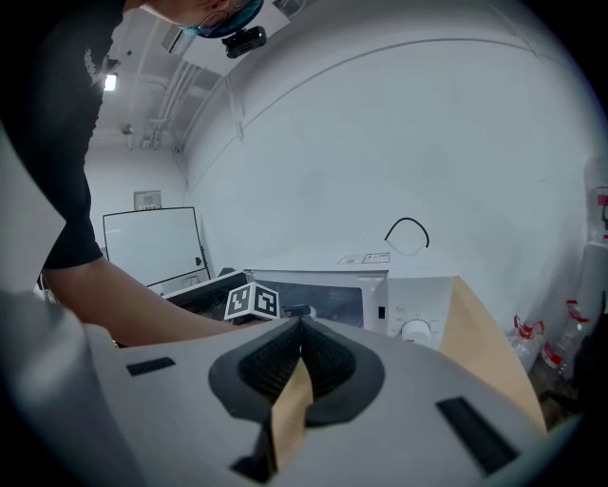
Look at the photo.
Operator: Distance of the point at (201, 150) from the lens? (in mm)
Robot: 1497 millimeters
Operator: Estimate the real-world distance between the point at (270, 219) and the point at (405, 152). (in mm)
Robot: 906 millimeters
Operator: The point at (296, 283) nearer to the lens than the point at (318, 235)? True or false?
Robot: true
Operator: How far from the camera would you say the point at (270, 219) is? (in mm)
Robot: 1020 millimeters
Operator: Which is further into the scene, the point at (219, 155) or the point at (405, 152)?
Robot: the point at (219, 155)
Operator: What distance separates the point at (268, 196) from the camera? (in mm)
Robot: 992 millimeters
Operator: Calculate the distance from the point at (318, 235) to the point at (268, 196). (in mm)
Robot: 477 millimeters
